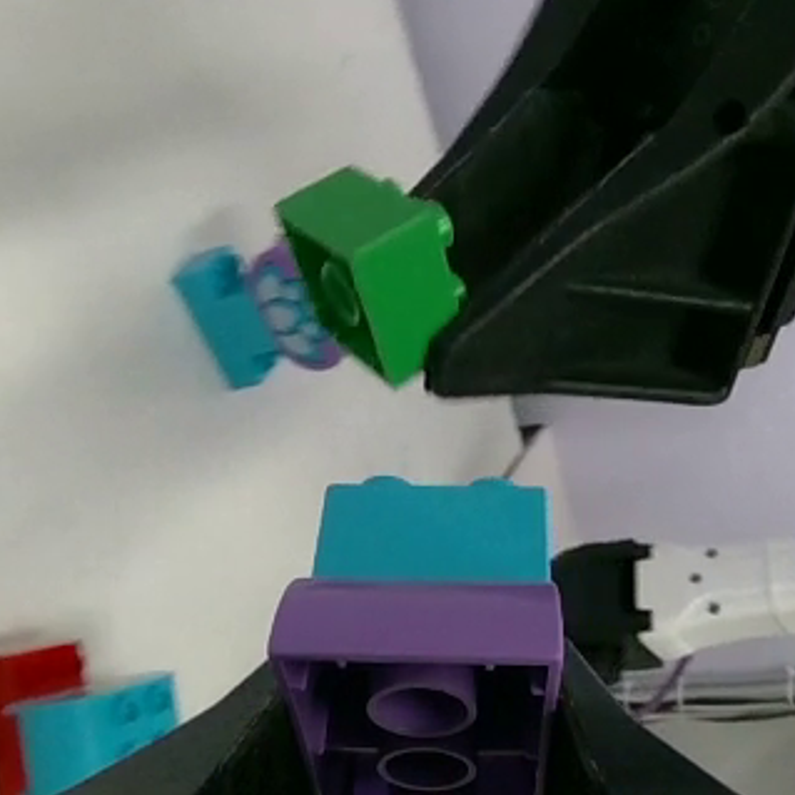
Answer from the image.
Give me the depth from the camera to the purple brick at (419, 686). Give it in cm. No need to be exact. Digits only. 11
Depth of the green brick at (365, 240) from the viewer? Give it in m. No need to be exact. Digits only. 0.17
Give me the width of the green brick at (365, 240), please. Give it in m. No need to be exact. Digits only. 0.03
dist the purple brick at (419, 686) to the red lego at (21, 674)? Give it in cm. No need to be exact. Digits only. 28
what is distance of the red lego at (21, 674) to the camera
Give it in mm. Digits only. 342
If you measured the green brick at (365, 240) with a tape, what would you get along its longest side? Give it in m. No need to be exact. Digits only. 0.04
